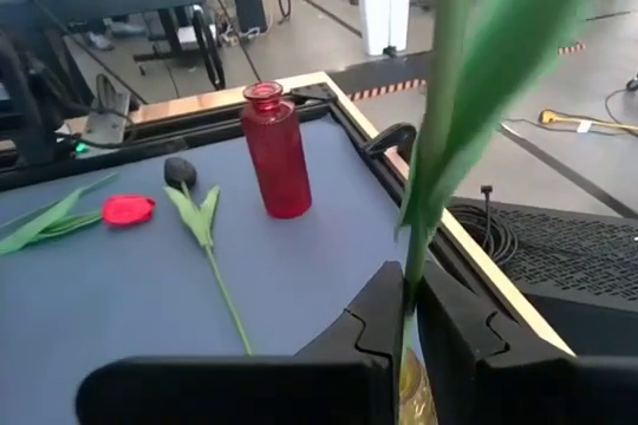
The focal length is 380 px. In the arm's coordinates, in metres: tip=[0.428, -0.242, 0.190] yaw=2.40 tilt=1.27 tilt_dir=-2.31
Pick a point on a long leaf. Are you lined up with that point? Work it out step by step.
Long leaf: pixel (487, 71)
Going straight down, the gripper lands: below the picture
Error right in the picture ~ 0.014 m
Error up in the picture ~ 0.003 m
Picture right, in the arm's axes = (cos(yaw), sin(yaw)) = (cos(2.40), sin(2.40)) = (-0.737, 0.675)
Picture up, in the arm's axes = (-sin(yaw), cos(yaw)) = (-0.675, -0.737)
Move = error right * picture right + error up * picture up = 0.014 * (-0.737, 0.675) + 0.003 * (-0.675, -0.737) = (-0.012, 0.007) m
Goal = tip + move = (0.428, -0.242) + (-0.012, 0.007) = (0.416, -0.235) m
Length of the move = sqrt((-0.012)**2 + 0.007**2) = 0.014 m
Lined up (within 0.02 m)? 0.014 < 0.02, so yes
